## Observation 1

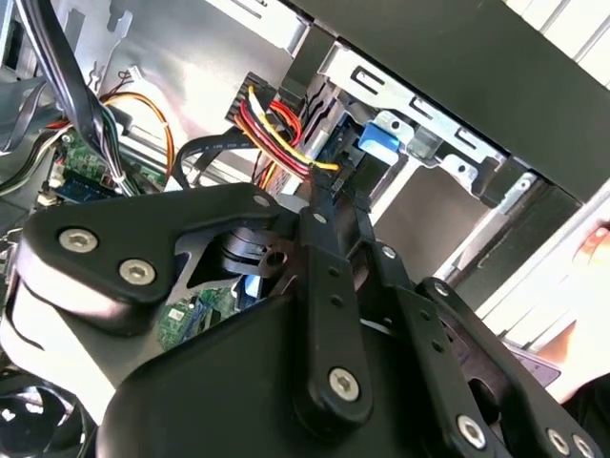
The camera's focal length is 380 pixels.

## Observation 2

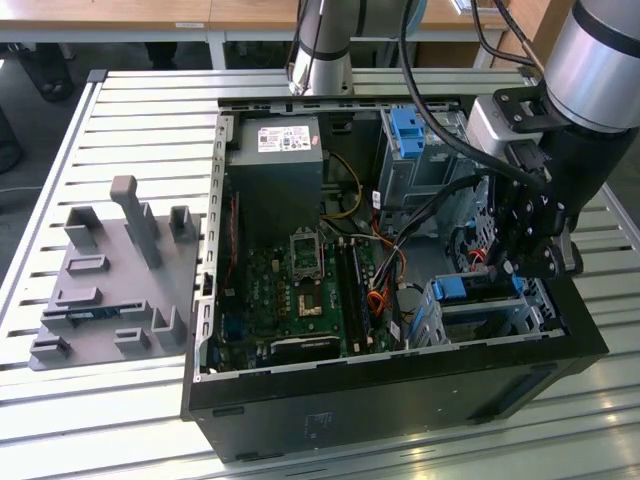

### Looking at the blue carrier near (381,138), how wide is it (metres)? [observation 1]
0.016 meters

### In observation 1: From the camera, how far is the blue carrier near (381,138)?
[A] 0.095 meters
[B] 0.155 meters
[B]

